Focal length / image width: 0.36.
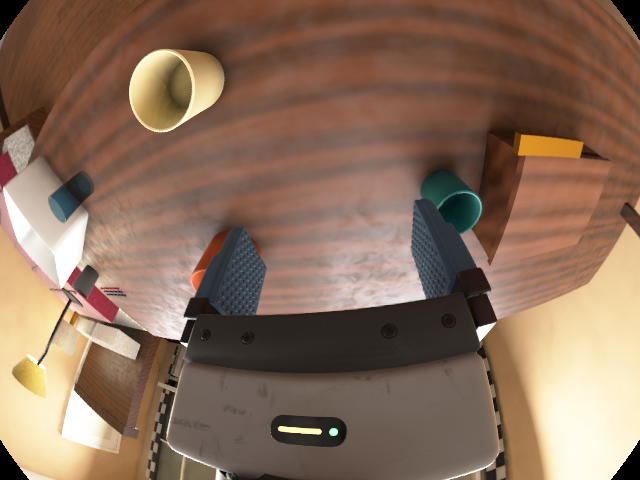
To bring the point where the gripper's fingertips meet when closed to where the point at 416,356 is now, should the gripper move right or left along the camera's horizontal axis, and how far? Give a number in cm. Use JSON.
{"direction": "right", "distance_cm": 1.9}

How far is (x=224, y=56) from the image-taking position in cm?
17.0

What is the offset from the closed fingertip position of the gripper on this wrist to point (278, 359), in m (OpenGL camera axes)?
(-0.018, -0.035, 0.073)

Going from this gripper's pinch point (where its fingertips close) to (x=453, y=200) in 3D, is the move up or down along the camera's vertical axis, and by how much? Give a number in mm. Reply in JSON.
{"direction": "up", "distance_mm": 53}

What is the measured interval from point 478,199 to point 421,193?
0.255ft

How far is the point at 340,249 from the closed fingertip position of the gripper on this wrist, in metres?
0.226

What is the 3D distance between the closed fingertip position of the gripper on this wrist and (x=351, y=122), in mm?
160

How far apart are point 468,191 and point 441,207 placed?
78mm

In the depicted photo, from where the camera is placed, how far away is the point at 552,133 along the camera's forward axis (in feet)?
0.592

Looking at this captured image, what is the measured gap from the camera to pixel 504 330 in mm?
1592

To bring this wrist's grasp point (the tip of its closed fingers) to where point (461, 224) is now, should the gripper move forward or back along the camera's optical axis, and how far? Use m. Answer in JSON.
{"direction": "forward", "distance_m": 0.116}

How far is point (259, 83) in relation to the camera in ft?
0.639

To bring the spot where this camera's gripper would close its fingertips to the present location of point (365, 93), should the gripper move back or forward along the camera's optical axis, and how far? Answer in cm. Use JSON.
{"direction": "forward", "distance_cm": 6.9}

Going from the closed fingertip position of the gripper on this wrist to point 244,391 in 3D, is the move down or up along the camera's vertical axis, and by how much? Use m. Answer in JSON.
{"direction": "down", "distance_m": 0.043}

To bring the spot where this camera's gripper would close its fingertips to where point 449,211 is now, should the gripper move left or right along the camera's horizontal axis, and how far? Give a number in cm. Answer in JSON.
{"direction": "right", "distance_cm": 16.7}

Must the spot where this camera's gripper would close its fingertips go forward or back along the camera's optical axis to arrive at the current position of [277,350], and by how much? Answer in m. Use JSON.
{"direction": "back", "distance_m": 0.071}

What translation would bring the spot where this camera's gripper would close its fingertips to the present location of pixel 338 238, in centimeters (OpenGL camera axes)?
(2.1, 0.1, -20.8)

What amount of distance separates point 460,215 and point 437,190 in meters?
0.060

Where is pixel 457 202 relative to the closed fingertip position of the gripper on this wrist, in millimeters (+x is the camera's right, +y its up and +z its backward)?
(177, 49, -132)

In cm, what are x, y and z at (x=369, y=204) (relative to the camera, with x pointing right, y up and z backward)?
(6.6, 4.7, -29.6)
